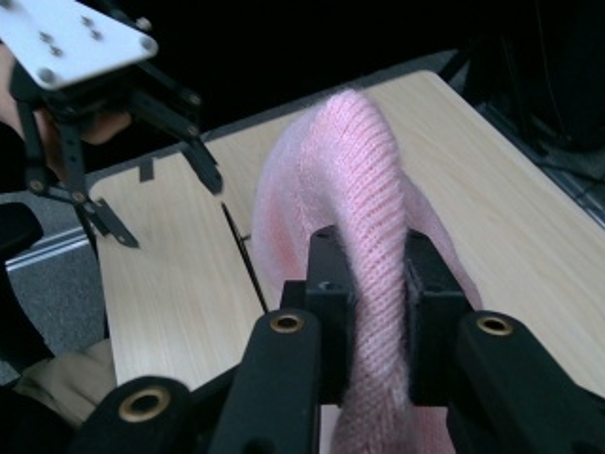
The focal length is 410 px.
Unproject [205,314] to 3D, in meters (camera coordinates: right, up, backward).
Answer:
(-0.112, -0.102, -0.485)

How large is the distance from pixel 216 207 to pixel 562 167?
1.383 meters

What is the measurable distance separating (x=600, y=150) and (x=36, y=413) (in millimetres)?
1797

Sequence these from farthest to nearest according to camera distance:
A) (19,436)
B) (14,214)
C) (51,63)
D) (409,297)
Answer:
1. (14,214)
2. (19,436)
3. (51,63)
4. (409,297)

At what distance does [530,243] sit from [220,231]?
1.302 ft

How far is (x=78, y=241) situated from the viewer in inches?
54.09

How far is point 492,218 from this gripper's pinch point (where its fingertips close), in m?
0.474

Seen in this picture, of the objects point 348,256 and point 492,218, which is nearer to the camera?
point 348,256

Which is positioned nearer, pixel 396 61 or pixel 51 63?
pixel 51 63

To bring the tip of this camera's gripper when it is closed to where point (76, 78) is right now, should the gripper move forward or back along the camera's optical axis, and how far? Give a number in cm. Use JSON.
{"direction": "forward", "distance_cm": 11.9}

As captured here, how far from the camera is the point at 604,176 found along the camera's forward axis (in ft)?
4.575

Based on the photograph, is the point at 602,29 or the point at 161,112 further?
the point at 602,29

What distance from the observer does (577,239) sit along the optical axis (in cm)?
49.2

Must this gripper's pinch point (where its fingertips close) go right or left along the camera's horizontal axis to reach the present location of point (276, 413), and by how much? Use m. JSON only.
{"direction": "left", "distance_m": 0.018}

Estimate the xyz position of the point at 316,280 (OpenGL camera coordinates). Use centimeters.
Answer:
(0.3, -1.0, -8.0)

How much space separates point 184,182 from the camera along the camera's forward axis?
612mm

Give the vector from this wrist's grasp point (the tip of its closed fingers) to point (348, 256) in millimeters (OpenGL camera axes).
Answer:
(-5, 0, 23)

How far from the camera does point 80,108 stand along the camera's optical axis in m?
0.258

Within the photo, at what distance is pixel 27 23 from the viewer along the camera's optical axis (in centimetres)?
21.4

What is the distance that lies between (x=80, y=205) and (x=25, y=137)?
0.164 ft

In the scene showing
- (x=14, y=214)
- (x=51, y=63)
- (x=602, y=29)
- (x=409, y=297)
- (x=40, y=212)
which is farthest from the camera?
(x=40, y=212)

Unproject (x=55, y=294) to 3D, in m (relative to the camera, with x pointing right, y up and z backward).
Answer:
(-0.742, -0.203, -1.276)

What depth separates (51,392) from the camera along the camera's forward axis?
1.796 feet

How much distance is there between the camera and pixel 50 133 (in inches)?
10.61

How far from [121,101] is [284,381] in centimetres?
26.5

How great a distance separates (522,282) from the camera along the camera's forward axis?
46.6cm

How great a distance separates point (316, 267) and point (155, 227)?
1.719 ft
